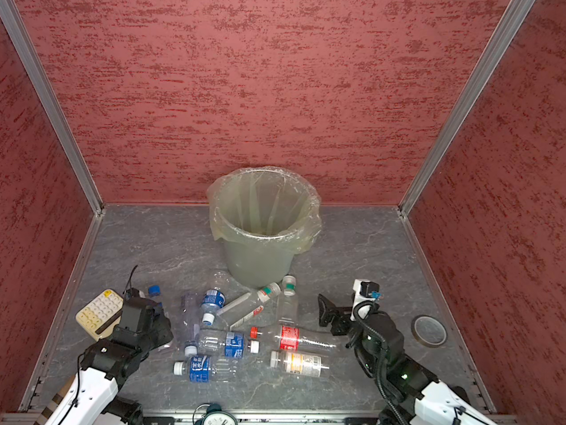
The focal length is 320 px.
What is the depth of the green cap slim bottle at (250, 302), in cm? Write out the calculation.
Edges: (220, 318), (279, 285)
Real span: about 20.0 cm
Span in the image = sqrt((279 - 220)^2 + (318 - 285)^2) = 68 px
Depth = focal length * real span / span in the image = 320 * 20.0 / 68 = 94.1 cm
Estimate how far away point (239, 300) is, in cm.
94.5
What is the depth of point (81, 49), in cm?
84.0
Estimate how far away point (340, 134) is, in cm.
102.3
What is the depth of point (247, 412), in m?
0.805
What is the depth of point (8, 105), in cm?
79.4
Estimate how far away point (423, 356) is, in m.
0.882
